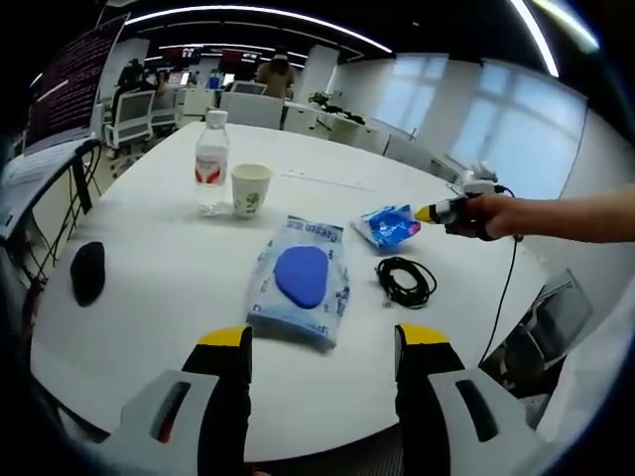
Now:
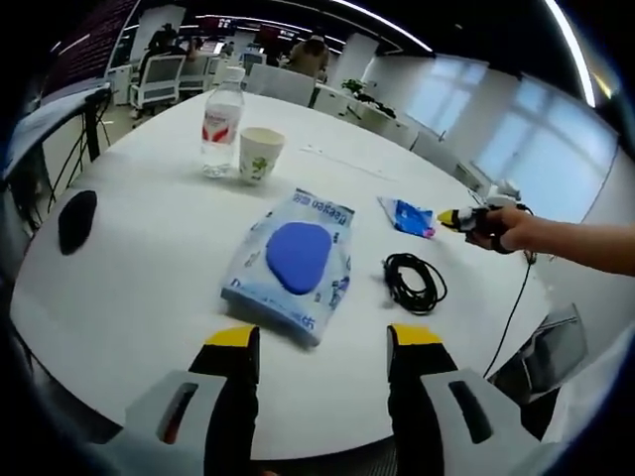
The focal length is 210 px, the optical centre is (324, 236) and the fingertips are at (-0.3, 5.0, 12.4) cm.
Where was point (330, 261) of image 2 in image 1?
[330, 275]
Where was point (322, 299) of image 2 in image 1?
[330, 309]
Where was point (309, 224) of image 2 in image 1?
[305, 247]
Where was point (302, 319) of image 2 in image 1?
[317, 328]
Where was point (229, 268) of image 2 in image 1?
[248, 296]
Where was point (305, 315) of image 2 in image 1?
[319, 325]
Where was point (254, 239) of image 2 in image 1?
[263, 268]
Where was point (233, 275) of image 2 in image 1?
[253, 301]
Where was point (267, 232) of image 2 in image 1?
[272, 260]
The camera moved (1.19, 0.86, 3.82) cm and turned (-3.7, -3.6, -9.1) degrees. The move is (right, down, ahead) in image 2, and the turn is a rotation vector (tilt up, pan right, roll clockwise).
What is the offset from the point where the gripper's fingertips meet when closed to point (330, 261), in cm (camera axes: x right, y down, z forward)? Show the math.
In image 1: (330, 275)
Lens distortion: small
Without the rotation = (330, 275) rotated by (3.7, 3.6, 9.1) degrees = (338, 263)
Shift in x = 338 - 330 = 8 px, too small to triangulate
Estimated depth: about 25.9 cm
Right of the camera = (x - centre x) * depth / focal length = (330 - 324) * 25.9 / 210 = 0.7 cm
Down from the camera = (y - centre y) * depth / focal length = (261 - 236) * 25.9 / 210 = 3.1 cm
Offset = (right, down, depth) - fingertips = (0.7, 3.1, 25.9) - (-0.3, 5.0, 12.4) = (1.0, -1.9, 13.5) cm
Between the fingers? no
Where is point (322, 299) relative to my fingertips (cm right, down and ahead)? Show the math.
In image 1: (330, 309)
Lens distortion: too large to triangulate
Estimated depth: about 21.5 cm
Right of the camera: about -0.1 cm
Down from the camera: about 6.7 cm
Offset = (right, down, depth) - fingertips = (-0.1, 6.7, 21.5) - (-0.3, 5.0, 12.4) = (0.2, 1.7, 9.1) cm
Between the fingers? no
